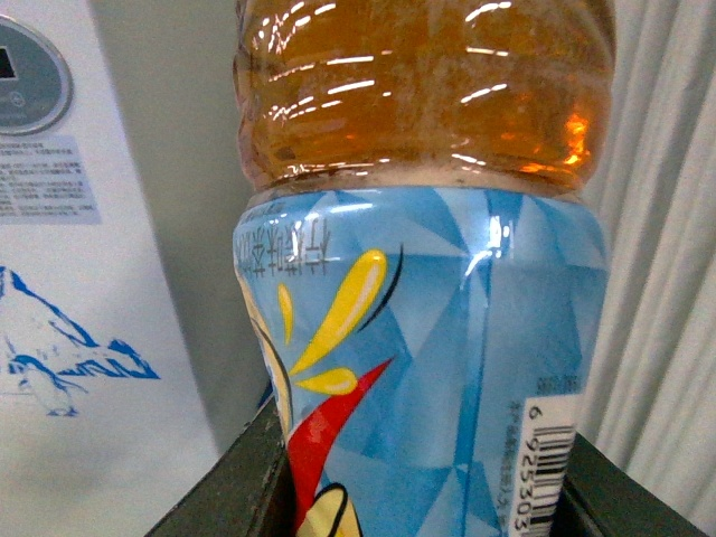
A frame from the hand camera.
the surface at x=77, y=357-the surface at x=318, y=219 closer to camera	The surface at x=318, y=219.
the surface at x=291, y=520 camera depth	7.3cm.
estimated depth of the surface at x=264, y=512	6.3cm.
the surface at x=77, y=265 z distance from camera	36.1cm.
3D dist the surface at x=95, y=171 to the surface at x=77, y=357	20.3cm.
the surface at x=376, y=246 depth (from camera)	6.0cm.
